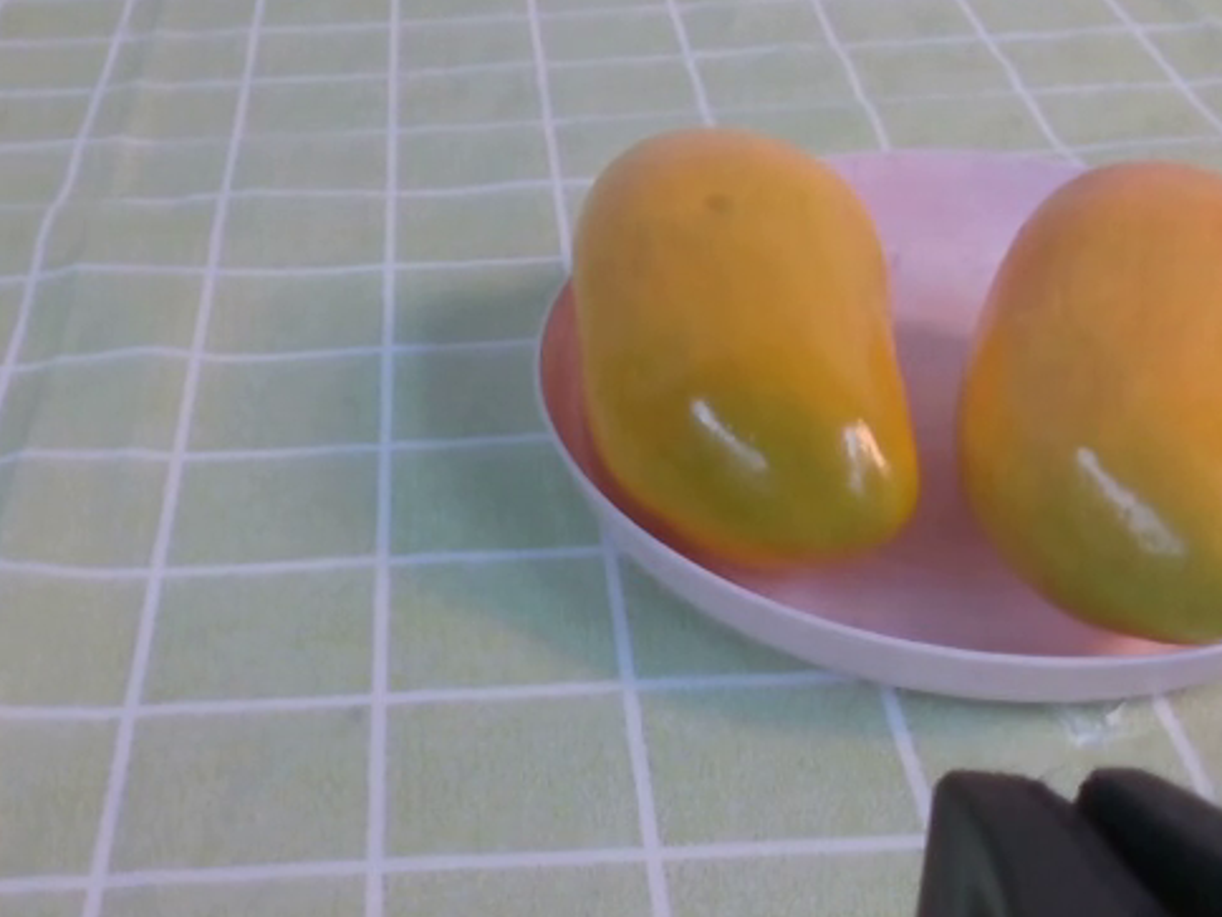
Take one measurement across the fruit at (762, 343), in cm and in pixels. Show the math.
Actual size ~ 6.1 cm
Opposite edges: (581, 373), (890, 323)
Size in the image = sqrt((890 - 581)**2 + (373 - 323)**2) = 313 px
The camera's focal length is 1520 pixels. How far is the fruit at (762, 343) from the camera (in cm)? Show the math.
Depth = focal length * actual size / size in the image = 1520 * 6.1 / 313 = 29.6 cm
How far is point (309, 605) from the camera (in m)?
0.312
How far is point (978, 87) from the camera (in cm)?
47.0
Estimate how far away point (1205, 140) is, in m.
0.438
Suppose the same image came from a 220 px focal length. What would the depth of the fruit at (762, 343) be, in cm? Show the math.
Depth = focal length * actual size / size in the image = 220 * 6.1 / 313 = 4.3 cm
